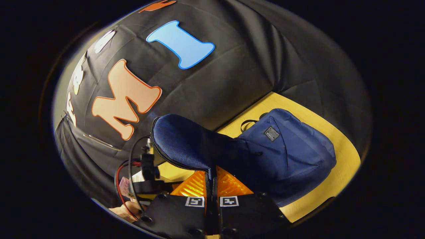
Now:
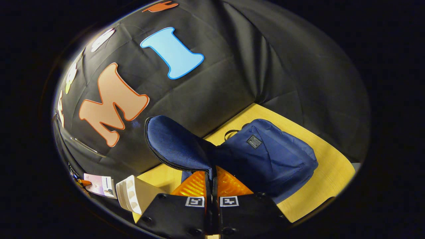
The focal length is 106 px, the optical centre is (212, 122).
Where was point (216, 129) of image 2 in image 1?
[233, 119]
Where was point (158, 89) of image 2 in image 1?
[170, 80]
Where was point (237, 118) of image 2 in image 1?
[255, 107]
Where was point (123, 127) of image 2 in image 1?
[137, 120]
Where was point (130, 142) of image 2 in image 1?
[145, 134]
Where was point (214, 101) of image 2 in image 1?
[230, 90]
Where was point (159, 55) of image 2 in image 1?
[167, 47]
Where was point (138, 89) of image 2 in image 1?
[150, 81]
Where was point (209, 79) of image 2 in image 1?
[222, 67]
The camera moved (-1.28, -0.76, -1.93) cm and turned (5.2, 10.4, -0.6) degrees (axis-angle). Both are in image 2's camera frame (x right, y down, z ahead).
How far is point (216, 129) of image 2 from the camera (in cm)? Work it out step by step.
Match in image 1: (233, 119)
Lens distortion: small
With the camera's turn undone = (233, 119) rotated by (-5.2, -10.4, 0.6) degrees = (213, 129)
Parallax in x = 213 − 216 = -3 px, too small to triangulate
Depth ≈ 53.5 cm
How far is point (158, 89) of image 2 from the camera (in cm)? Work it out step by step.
Match in image 1: (170, 80)
Lens distortion: too large to triangulate
Depth ≈ 34.4 cm
